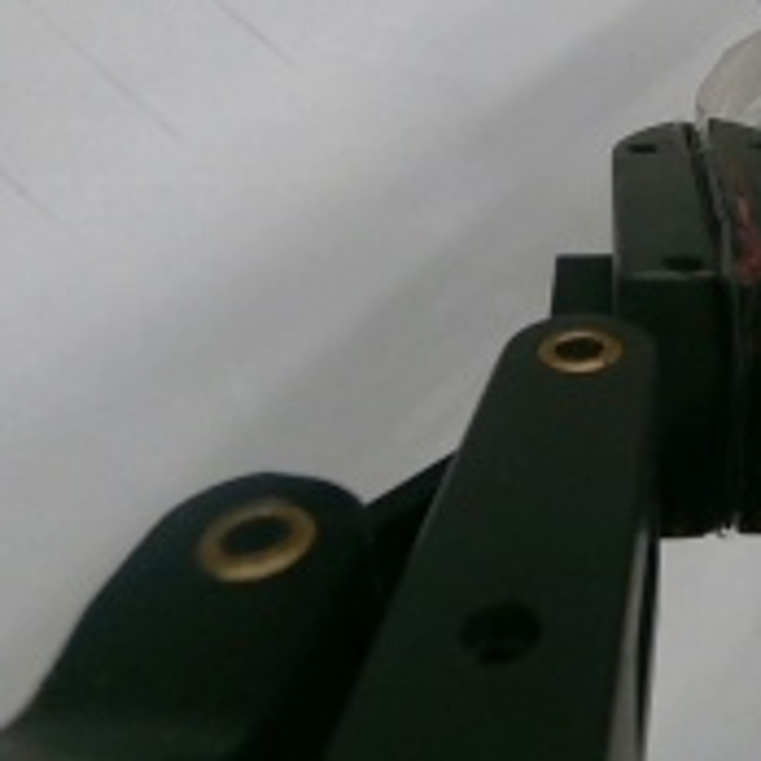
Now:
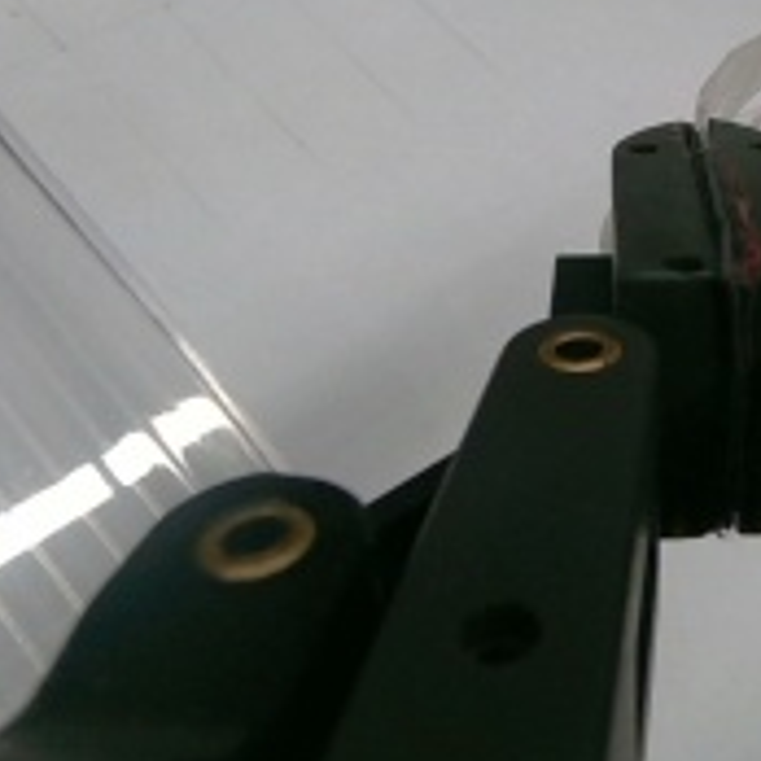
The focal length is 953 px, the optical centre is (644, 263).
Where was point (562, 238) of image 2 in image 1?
[383, 281]
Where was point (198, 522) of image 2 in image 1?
on the gripper
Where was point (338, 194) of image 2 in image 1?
[74, 255]
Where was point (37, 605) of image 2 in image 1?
out of view
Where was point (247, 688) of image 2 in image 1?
on the gripper
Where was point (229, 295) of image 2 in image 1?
out of view
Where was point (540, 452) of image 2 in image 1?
on the gripper
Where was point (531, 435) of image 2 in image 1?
on the gripper
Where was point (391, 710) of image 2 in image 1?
on the gripper
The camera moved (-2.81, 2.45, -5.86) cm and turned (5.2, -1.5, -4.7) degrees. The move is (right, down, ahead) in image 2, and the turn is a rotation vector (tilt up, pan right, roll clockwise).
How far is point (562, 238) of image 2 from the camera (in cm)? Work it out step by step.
Same point in image 1: (383, 281)
Lens distortion: small
Corrected for the turn = (383, 281) rotated by (-5.2, 1.5, 4.7) degrees = (404, 347)
Disparity in x = 404 - 562 = -158 px
Pixels from centre = 404 - 644 = -240 px
Depth = (focal length * move right - pixels from centre * move ahead) / disparity = (953 * (-2.81) - (-240) * (-5.86)) / (-158) = (-2677.93 - 1406.4) / (-158) = -4084.33 / (-158) = 25.9 cm
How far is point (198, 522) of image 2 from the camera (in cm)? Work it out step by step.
Same point in image 1: it moves with the camera, so can't triangulate
Estimated depth ~ 6.2 cm
